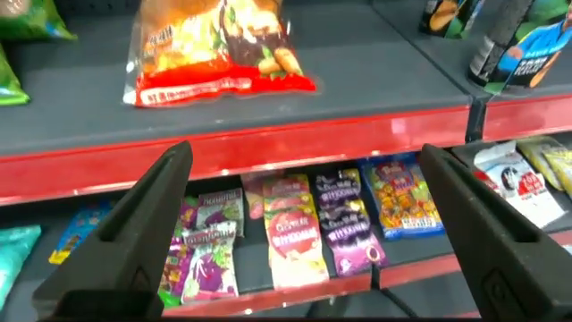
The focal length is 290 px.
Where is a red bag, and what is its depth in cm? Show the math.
Pixel: (214, 55)
Endpoints: (130, 53), (295, 53)
Size in pixels = 295 - 130 = 165 px
Actual size ≈ 16.5 cm
Depth = focal length · actual size / size in pixels = 290 · 16.5 / 165 = 29.0 cm
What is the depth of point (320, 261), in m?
0.60
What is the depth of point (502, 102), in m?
0.30
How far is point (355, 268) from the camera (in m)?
0.60
